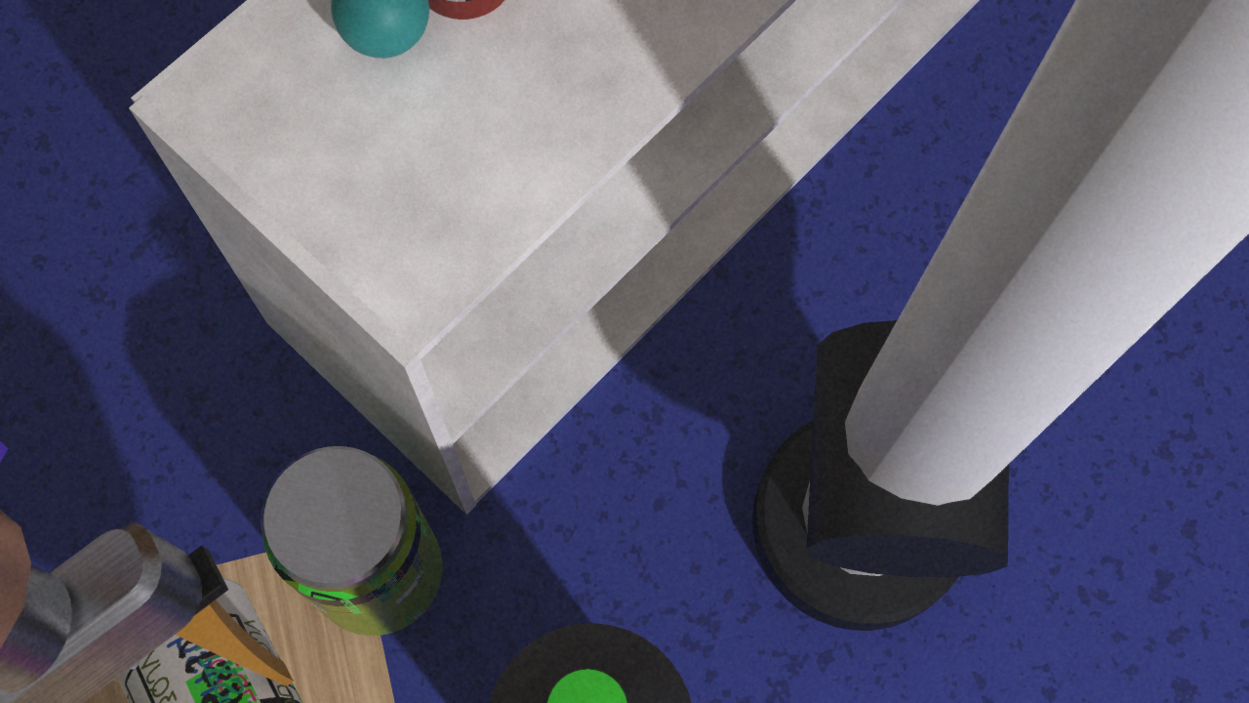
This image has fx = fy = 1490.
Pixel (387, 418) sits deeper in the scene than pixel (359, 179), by 16 cm.
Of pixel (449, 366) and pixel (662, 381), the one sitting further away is pixel (662, 381).
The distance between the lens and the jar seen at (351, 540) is 73 cm.
